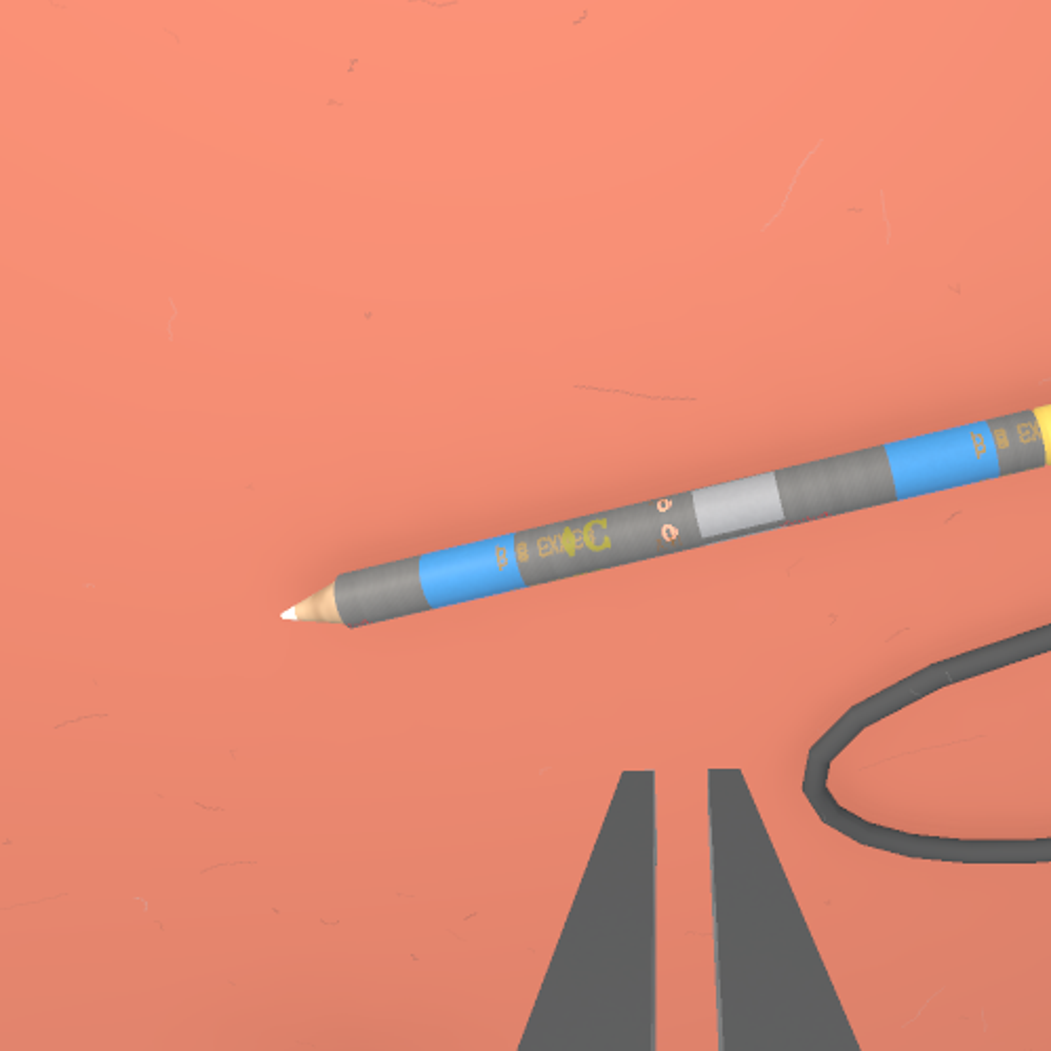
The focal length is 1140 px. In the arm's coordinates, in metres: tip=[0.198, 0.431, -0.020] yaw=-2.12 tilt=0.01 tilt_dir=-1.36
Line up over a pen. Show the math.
Pen: pixel (727, 510)
Spot straight below the gripper: (673, 558)
Error right in the image ≈ 0.009 m
Error up in the image ≈ 0.015 m
Image right, in the arm's axes = (cos(yaw), sin(yaw)) = (cos(-2.12), sin(-2.12)) = (-0.522, -0.853)
Image up, in the arm's axes = (-sin(yaw), cos(yaw)) = (0.853, -0.522)
Move = error right × image right + error up × image up = 0.009 × (-0.522, -0.853) + 0.015 × (0.853, -0.522) = (0.008, -0.016) m
Goal = tip + move = (0.198, 0.431) + (0.008, -0.016) = (0.206, 0.415) m
Length of the move = √(0.008² + (-0.016)²) = 0.018 m
Lined up to begin with (within 0.02 m)? 0.018 < 0.02, so yes
